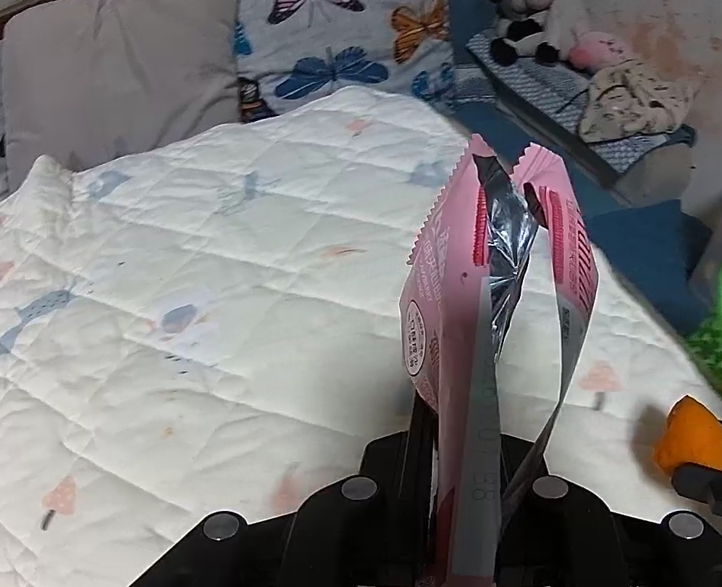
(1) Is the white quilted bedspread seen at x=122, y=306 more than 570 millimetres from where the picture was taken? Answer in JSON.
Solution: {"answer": false}
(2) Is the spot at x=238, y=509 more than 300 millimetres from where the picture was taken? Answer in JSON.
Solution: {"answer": false}
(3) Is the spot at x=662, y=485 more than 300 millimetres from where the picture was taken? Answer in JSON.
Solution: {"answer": false}
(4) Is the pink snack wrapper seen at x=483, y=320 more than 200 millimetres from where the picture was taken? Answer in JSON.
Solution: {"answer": false}
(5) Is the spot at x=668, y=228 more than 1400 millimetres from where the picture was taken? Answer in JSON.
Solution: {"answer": false}
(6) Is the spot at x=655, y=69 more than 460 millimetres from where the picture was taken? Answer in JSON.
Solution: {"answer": true}
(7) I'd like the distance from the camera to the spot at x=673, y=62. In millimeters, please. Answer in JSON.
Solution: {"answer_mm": 801}
